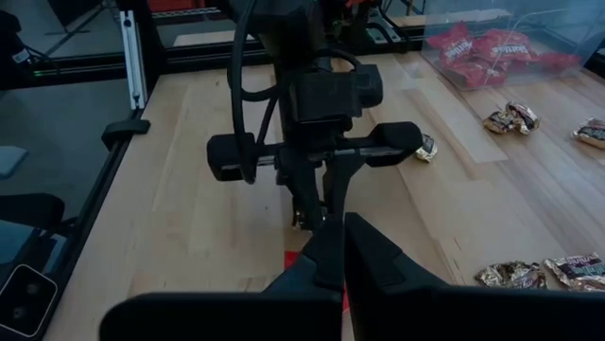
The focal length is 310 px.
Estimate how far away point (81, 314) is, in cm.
25.0
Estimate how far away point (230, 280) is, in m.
0.267
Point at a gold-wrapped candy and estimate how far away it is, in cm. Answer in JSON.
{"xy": [427, 154], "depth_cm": 35.5}
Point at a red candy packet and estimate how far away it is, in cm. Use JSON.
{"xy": [452, 42], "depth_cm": 46.5}
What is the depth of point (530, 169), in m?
0.348
